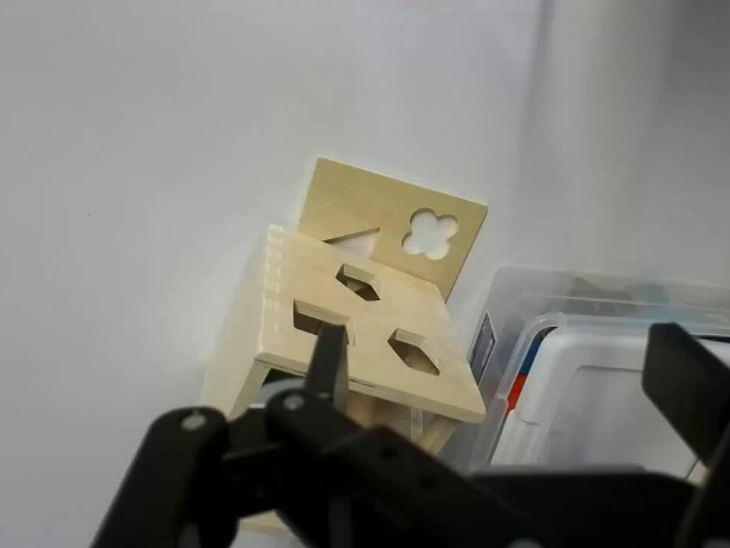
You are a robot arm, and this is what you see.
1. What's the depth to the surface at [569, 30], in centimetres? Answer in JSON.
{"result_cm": 37.0}
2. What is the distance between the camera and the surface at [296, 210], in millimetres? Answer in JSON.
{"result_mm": 399}
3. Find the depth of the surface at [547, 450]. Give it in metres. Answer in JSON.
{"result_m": 0.390}
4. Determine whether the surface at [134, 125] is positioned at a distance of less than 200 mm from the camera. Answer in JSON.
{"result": false}
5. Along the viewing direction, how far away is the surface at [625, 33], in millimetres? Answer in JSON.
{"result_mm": 375}
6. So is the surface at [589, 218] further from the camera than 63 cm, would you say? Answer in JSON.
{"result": false}
